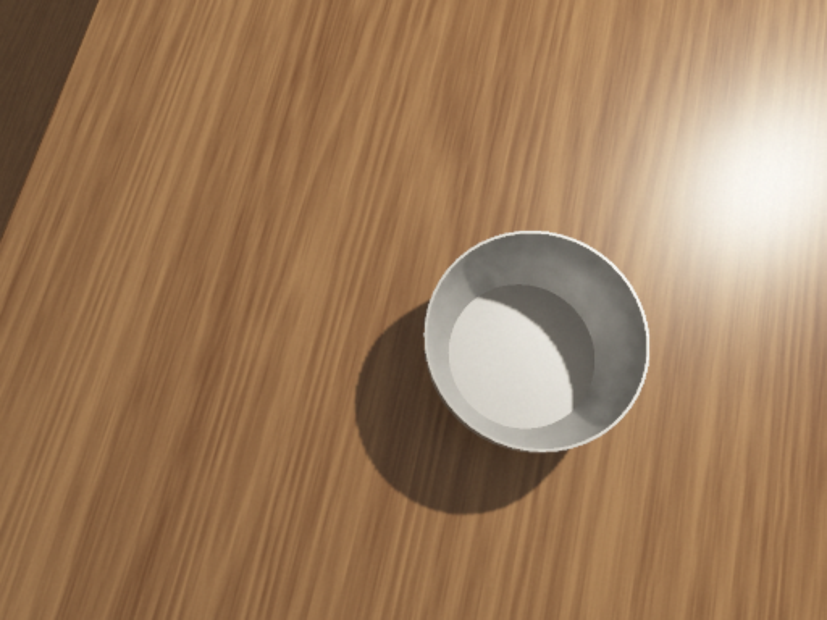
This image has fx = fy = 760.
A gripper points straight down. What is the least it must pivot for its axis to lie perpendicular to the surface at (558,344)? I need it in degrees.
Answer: 0 degrees
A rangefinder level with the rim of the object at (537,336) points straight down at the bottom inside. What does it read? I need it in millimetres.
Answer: 35mm
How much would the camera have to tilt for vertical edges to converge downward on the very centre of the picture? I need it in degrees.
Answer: 16 degrees
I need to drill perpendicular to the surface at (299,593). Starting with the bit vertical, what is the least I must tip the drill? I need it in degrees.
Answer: 0 degrees
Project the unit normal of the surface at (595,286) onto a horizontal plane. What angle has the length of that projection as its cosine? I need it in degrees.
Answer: 20 degrees
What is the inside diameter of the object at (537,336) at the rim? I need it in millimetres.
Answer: 91mm
